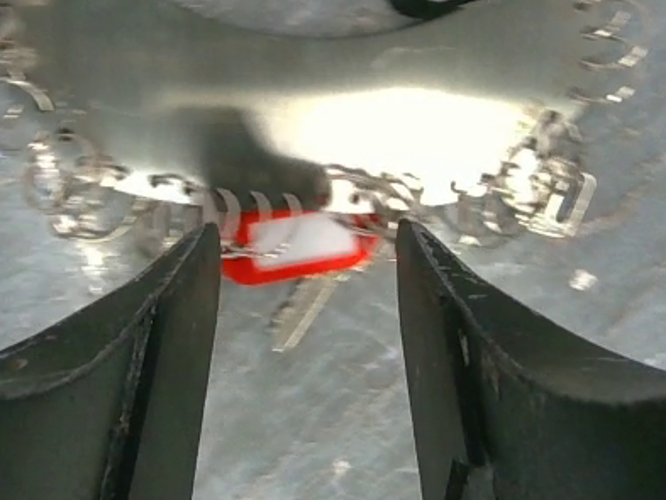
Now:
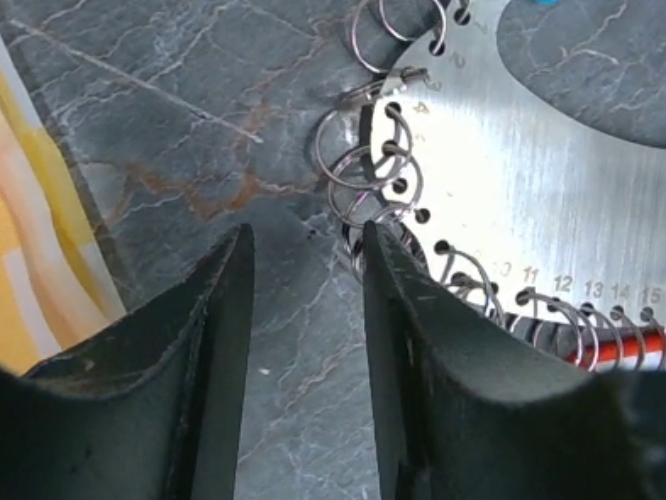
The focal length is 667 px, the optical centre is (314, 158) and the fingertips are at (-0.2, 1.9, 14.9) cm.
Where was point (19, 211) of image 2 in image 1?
out of view
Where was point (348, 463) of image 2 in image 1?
[7, 291]
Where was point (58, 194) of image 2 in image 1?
out of view
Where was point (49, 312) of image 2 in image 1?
out of view
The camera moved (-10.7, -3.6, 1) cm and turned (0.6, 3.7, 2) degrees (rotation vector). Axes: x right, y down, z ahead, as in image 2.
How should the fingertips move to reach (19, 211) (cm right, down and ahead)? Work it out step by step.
Same point in image 1: out of view, so can't triangulate
Estimated depth ~ 13.6 cm
Right of the camera = (x - centre x) * depth / focal length = (19 - 314) * 13.6 / 667 = -6.0 cm
Down from the camera = (y - centre y) * depth / focal length = (211 - 158) * 13.6 / 667 = 1.1 cm
From the fingertips = (right, down, depth) - fingertips = (-6.0, 1.1, 13.6) - (-0.2, 1.9, 14.9) = (-5.8, -0.8, -1.3) cm
If I closed now, would that point be between the fingertips? no
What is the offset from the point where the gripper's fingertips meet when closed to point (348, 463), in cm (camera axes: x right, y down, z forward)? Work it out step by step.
Same point in image 1: (7, 291)
Lens distortion: small
With the camera's turn undone = (7, 291) rotated by (-0.6, -3.7, -2) degrees = (-42, 315)
Disparity in x = -42 - 348 = -390 px
Pixels from centre = -42 - 314 = -356 px
Depth = (focal length * move right - pixels from centre * move ahead) / disparity = (667 * (-10.7) - (-356) * 1) / (-390) = (-7136.9 - (-356)) / (-390) = -6780.9 / (-390) = 17.4 cm
Right of the camera = (x - centre x) * depth / focal length = (348 - 314) * 17.4 / 667 = 0.9 cm
Down from the camera = (y - centre y) * depth / focal length = (463 - 158) * 17.4 / 667 = 8.0 cm
From the fingertips = (right, down, depth) - fingertips = (0.9, 8.0, 17.4) - (-0.2, 1.9, 14.9) = (1.1, 6.1, 2.5) cm
If I closed now, would that point be between the fingertips? no
